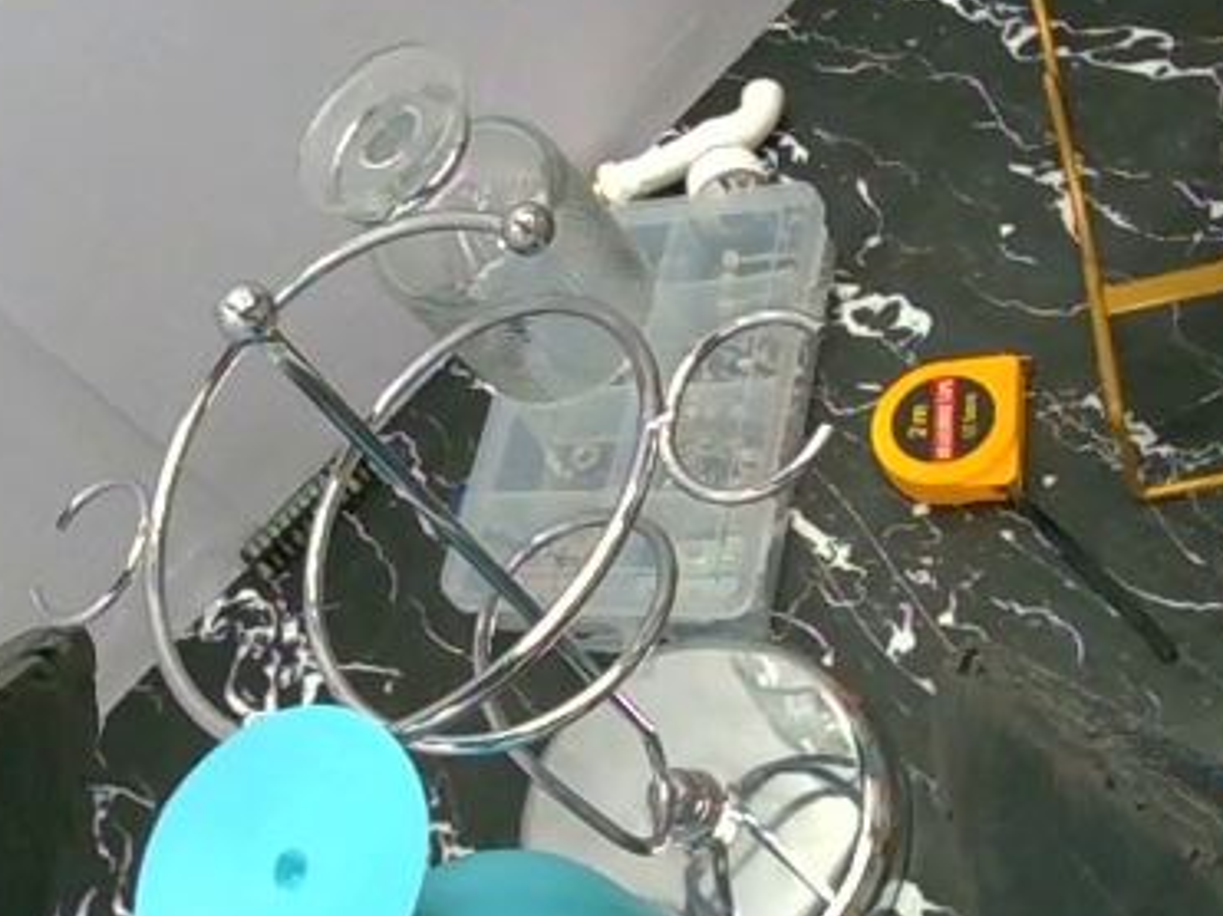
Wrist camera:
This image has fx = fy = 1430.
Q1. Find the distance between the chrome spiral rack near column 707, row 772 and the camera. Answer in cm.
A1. 52

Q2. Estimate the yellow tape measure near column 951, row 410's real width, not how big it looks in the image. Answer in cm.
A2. 6

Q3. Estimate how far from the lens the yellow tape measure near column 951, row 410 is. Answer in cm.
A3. 55

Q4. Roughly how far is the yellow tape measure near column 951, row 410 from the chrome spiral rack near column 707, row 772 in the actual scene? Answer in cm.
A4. 17

